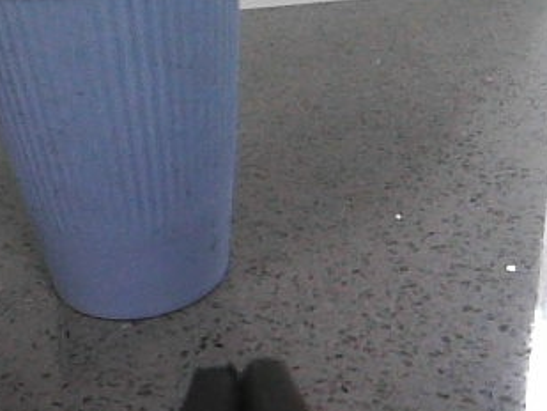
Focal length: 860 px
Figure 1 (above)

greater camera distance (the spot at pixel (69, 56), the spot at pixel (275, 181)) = The spot at pixel (275, 181)
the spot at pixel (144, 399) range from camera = 9 inches
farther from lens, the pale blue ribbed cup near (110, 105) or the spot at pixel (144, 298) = The spot at pixel (144, 298)
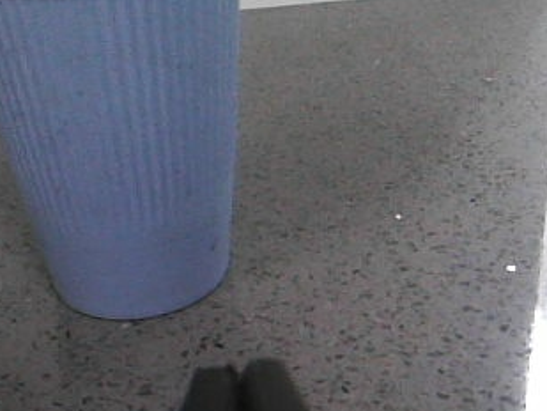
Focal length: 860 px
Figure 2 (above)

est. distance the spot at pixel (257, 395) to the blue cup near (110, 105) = 5 inches
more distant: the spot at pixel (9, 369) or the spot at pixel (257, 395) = The spot at pixel (9, 369)
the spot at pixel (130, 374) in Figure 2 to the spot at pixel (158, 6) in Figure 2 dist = 4 inches
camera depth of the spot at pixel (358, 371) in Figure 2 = 9 inches
